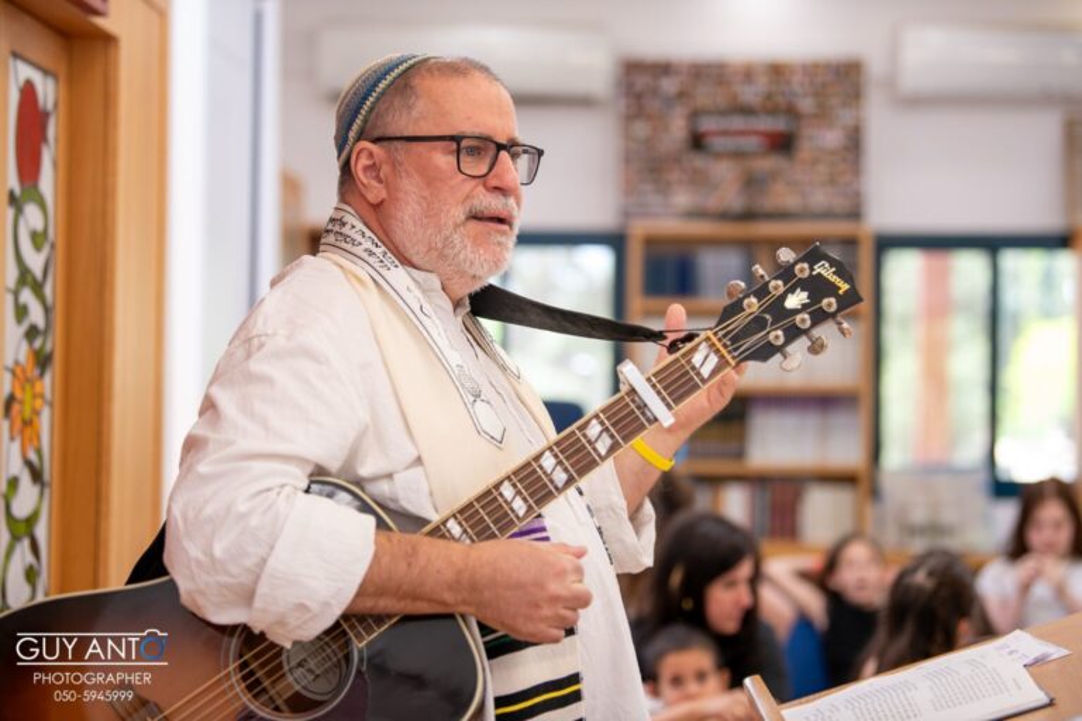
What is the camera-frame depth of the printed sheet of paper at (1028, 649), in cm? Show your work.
Edges: (995, 640), (1070, 652)
Physical size parallel to the image plane ≈ 9.3 cm
Apparent size = sqrt((1070 - 995)^2 + (652 - 640)^2) = 76 px
Focal length ≈ 1390 px
Depth = focal length * physical size / apparent size = 1390 * 9.3 / 76 = 170.1 cm
